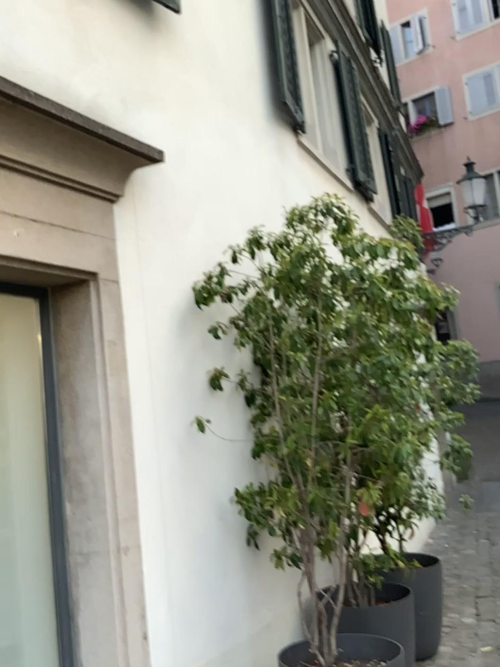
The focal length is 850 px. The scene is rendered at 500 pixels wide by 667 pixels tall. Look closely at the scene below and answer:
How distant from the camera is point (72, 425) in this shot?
3.45m

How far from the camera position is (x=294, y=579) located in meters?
4.70

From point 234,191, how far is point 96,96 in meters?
1.51

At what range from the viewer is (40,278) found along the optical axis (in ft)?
10.9

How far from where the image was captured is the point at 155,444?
3692 mm

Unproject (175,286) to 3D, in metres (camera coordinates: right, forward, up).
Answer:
(-0.36, 4.07, 0.23)

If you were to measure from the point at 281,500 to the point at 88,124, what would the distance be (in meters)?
1.89

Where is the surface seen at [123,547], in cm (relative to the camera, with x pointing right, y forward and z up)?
(-50, 342, -84)

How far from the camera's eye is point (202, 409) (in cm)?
415

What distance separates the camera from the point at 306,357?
3.95 metres

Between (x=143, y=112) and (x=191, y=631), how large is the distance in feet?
7.76

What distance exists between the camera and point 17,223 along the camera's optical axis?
3.07 m

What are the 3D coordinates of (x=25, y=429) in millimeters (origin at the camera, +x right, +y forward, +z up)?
(-955, 3647, -404)

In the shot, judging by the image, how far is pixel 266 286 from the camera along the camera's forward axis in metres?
4.17

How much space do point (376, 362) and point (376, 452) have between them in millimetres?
417

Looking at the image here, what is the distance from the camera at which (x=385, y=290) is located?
3923mm

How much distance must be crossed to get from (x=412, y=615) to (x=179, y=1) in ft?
11.4
